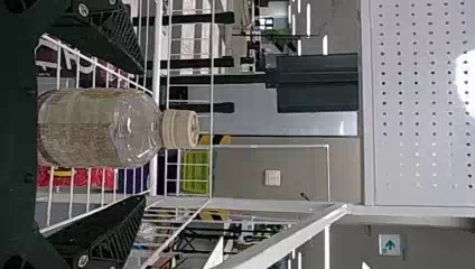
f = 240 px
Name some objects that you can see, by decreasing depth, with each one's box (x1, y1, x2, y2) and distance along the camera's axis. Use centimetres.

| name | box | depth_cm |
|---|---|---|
| green exit sign | [379, 234, 403, 256] | 263.1 |
| white perforated metal panel | [363, 0, 475, 206] | 37.9 |

